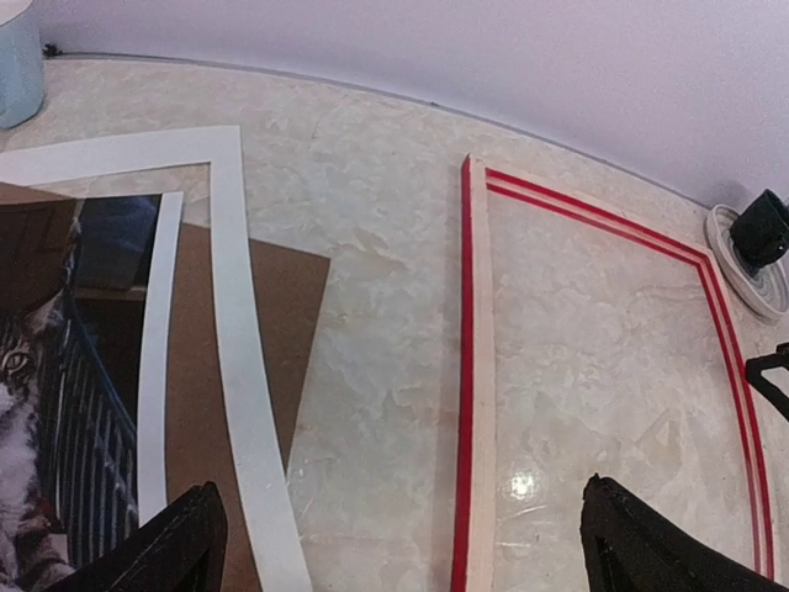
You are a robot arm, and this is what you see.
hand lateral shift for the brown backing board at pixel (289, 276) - 6.8 centimeters left.
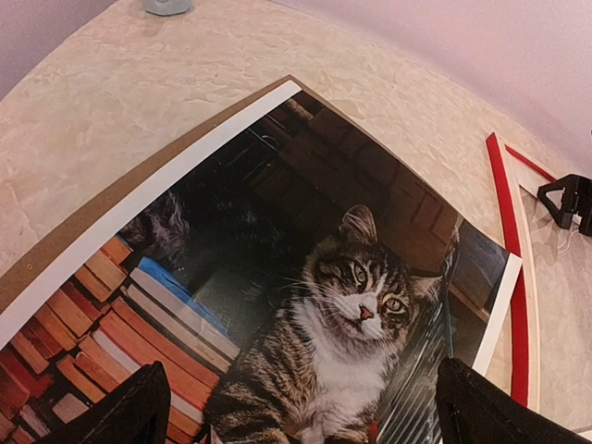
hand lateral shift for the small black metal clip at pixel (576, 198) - 34.0 centimeters right.
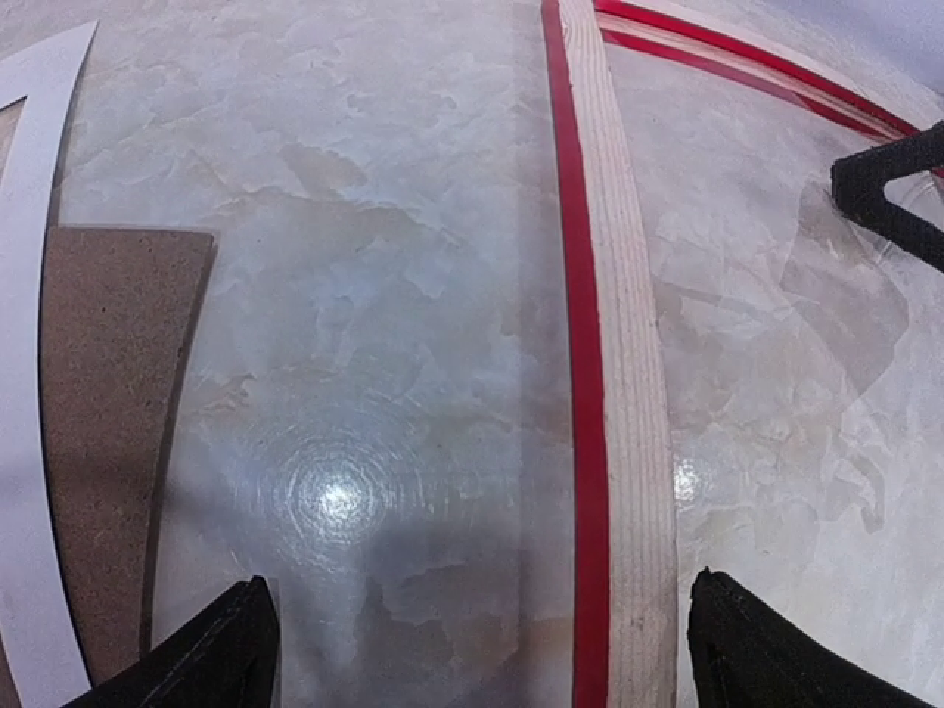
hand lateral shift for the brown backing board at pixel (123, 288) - 9.2 centimeters left.
